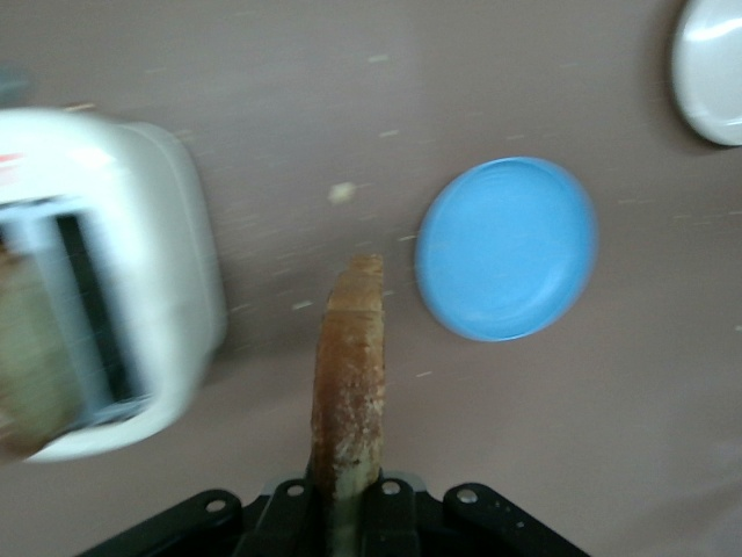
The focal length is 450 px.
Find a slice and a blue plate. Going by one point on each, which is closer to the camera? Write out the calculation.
Slice: at (349, 371), depth ≈ 11.4 cm
Blue plate: at (508, 238), depth ≈ 49.7 cm
Depths: 11.4 < 49.7
Closer to the camera: slice
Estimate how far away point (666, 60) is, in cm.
48.7
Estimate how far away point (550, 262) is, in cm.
51.5
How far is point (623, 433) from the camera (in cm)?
60.6
